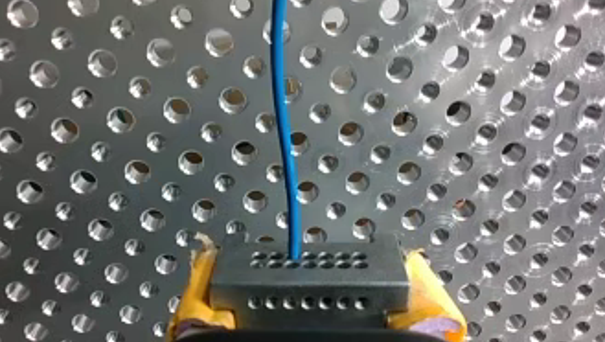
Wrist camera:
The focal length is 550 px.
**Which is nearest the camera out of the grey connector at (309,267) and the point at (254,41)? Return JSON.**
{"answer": "grey connector at (309,267)"}

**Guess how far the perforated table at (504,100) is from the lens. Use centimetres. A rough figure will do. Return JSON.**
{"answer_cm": 21}

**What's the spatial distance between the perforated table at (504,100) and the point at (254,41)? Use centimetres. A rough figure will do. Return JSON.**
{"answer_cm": 10}

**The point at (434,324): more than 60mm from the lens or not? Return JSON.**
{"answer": true}

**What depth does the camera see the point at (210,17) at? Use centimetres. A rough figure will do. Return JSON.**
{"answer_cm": 19}

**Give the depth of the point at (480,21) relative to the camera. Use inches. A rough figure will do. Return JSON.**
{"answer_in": 8}

